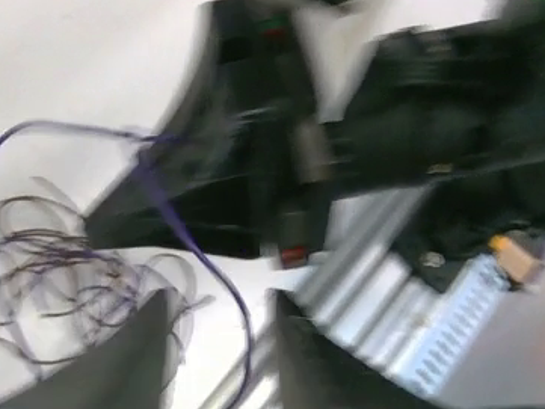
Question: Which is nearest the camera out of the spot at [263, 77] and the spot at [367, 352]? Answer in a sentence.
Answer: The spot at [263, 77] is nearer the lens.

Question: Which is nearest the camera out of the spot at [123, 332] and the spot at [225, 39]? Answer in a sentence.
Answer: The spot at [123, 332] is nearer the lens.

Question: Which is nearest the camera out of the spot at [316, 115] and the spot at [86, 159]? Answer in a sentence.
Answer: The spot at [316, 115] is nearer the lens.

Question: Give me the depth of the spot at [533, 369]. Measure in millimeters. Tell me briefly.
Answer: 563mm from the camera.

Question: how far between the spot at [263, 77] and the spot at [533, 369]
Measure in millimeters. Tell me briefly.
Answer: 486mm or so.

